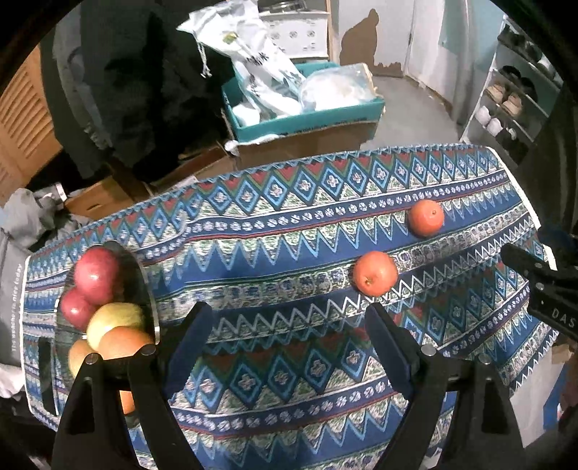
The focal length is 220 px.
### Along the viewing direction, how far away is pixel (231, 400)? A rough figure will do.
16 centimetres or so.

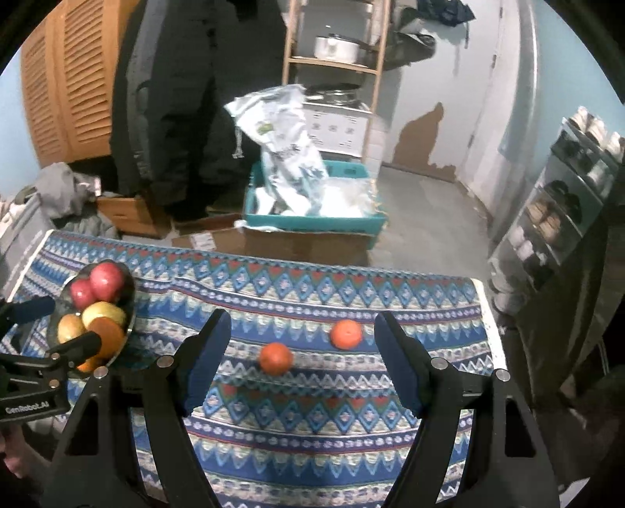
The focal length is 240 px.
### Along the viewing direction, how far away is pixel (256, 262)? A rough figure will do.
42 centimetres or so.

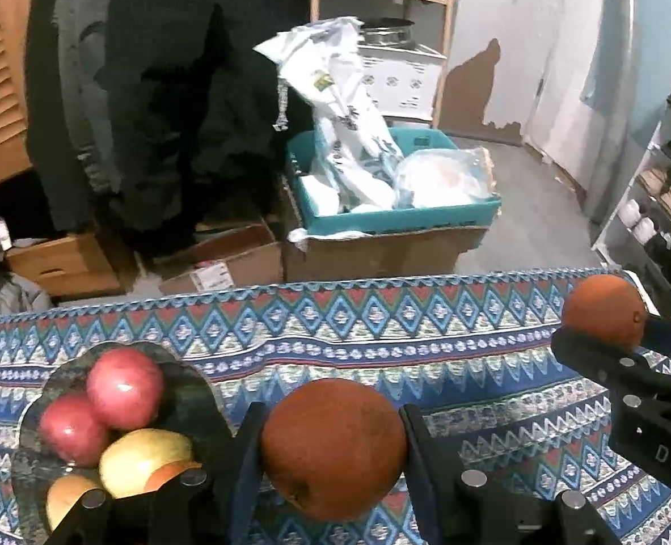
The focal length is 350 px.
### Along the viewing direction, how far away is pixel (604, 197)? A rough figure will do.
120 centimetres or so.

